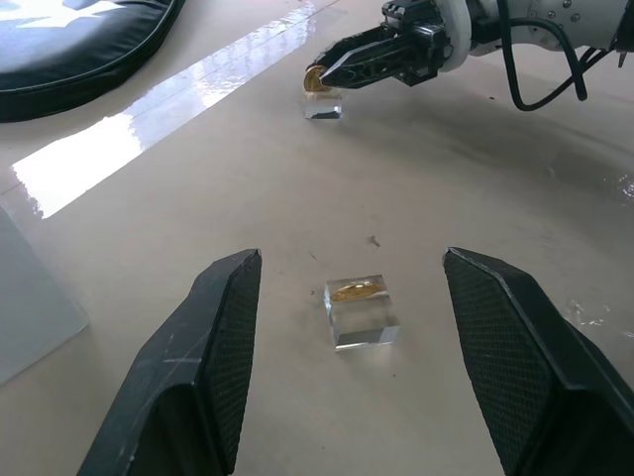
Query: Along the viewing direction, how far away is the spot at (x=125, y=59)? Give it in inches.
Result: The depth of the spot at (x=125, y=59) is 13.4 in.
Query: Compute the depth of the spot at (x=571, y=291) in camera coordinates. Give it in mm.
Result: The range from the camera to the spot at (x=571, y=291) is 223 mm.
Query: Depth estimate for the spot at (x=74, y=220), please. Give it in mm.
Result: The spot at (x=74, y=220) is at a depth of 240 mm.
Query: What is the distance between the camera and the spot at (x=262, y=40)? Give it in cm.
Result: The range from the camera to the spot at (x=262, y=40) is 40.6 cm.
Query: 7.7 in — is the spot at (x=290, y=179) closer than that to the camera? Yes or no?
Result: no
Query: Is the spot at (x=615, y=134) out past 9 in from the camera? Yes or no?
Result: yes
